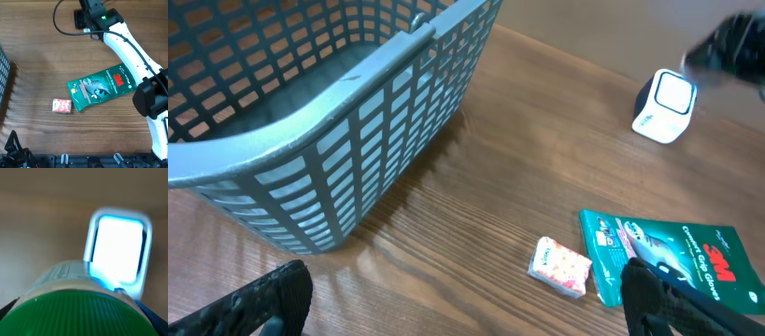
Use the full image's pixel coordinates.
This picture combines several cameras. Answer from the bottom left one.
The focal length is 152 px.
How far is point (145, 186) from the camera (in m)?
0.324
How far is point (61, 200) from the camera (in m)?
0.334
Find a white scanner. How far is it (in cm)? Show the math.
Position in the image: (118, 249)
Opposite edges: (85, 246), (149, 257)
Size in the image = sqrt((149 - 85)**2 + (257 - 246)**2) = 65 px
Real size ~ 9.0 cm
Distance = focal length * real size / size in the image = 152 * 9.0 / 65 = 21.0 cm
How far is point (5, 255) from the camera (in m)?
0.304
